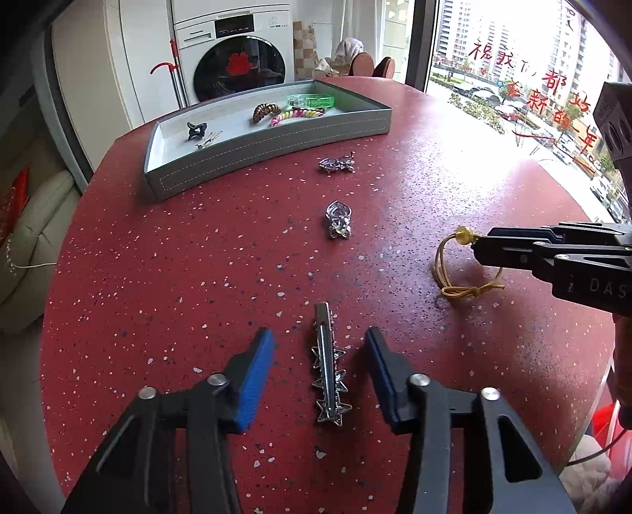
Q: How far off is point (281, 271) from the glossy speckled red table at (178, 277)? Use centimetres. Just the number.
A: 7.6
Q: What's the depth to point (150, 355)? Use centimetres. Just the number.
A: 12.0
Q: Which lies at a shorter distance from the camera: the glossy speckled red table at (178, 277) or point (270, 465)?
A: point (270, 465)
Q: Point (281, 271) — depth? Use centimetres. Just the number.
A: 15.5
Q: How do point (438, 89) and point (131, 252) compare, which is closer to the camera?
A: point (131, 252)
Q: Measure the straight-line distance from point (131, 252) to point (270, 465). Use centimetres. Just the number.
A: 19.6
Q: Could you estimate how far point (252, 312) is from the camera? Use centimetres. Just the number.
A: 13.9
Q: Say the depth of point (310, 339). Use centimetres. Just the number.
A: 13.0
